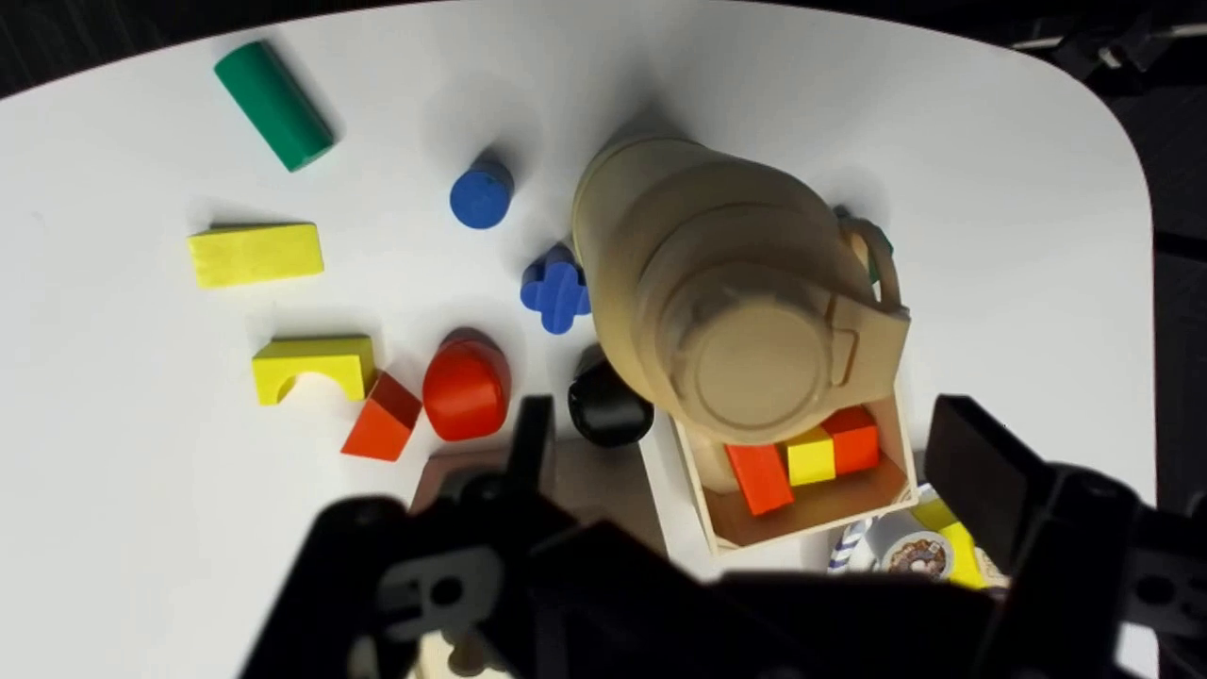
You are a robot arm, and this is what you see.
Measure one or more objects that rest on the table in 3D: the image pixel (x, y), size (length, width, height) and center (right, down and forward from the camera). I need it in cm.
- beige thermos jug: [724, 290], [17.5, 6.7, 26.7], [7.7, -4.6, 29.6] cm
- yellow arch block: [348, 361], [6.8, 3.1, 3.1], [-17.6, 1.8, 42.8] cm

